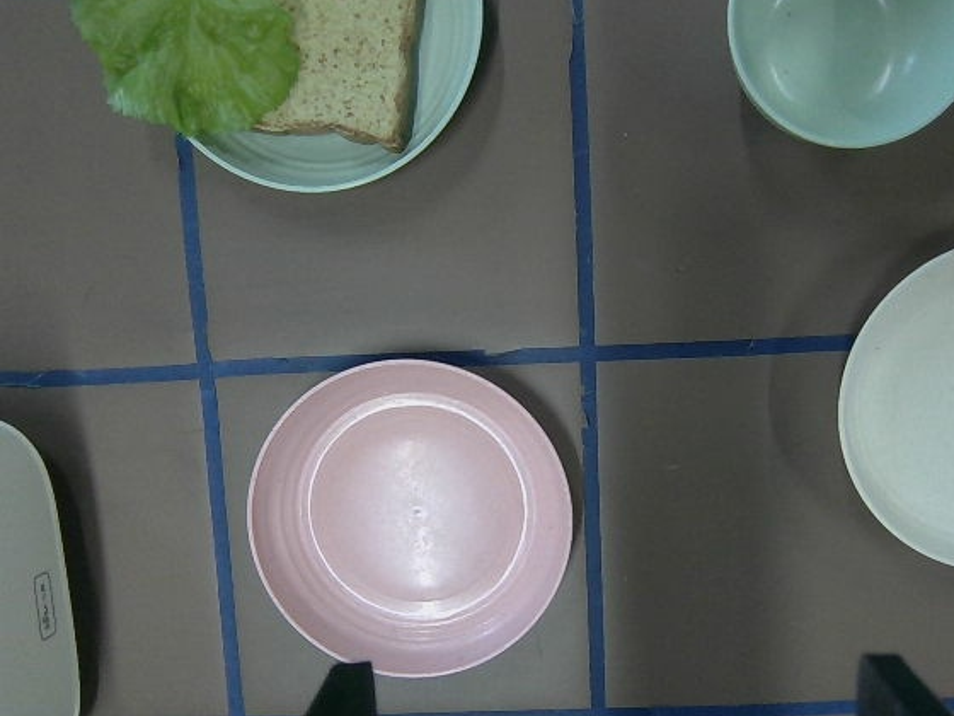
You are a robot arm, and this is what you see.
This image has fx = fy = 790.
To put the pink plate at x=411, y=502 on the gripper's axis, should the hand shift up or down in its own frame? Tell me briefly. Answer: Move the gripper down.
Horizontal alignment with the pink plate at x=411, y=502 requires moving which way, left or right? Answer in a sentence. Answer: Relative to the end effector, the pink plate falls on the left.
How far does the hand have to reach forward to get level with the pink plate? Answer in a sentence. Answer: The approach-axis offset between the TCP and the pink plate is 34.6 cm.
